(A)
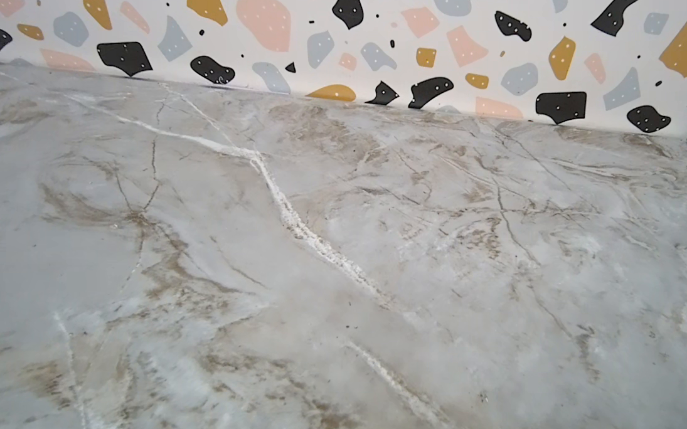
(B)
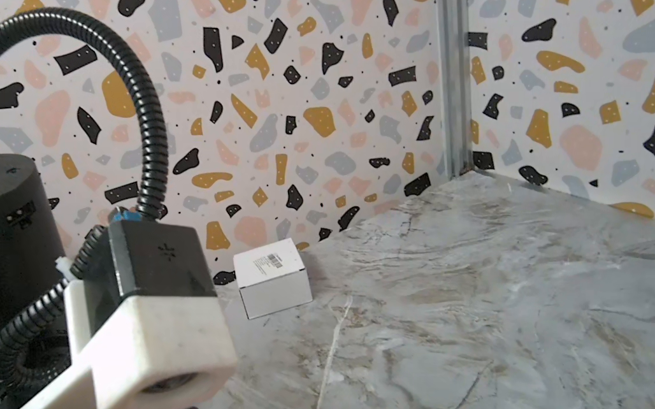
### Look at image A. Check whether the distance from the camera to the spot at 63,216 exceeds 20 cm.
Yes.

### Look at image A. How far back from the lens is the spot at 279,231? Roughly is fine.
Around 30 cm.

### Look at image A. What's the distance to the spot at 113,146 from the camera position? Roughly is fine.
Around 39 cm.

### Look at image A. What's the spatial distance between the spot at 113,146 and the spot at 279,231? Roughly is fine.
Around 18 cm.

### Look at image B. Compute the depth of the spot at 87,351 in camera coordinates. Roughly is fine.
Around 11 cm.

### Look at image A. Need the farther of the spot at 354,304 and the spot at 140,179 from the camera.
The spot at 140,179.

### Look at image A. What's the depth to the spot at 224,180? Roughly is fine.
Around 35 cm.

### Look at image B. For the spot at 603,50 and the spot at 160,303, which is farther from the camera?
The spot at 603,50.

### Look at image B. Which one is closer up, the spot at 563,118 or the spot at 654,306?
The spot at 654,306.

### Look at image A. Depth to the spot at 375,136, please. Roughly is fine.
Around 40 cm.

